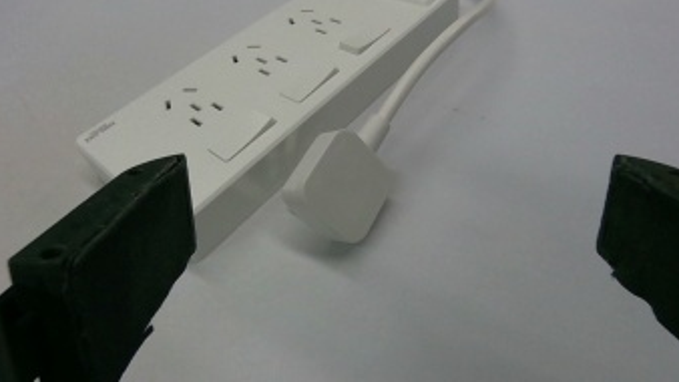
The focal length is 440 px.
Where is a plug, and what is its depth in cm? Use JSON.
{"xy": [336, 187], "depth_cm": 16.1}
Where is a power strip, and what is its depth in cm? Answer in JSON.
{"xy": [286, 83], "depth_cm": 21.5}
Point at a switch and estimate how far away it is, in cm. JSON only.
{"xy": [362, 39], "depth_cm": 23.2}
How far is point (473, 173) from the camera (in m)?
0.195
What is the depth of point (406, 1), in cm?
25.9
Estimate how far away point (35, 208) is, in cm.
20.7
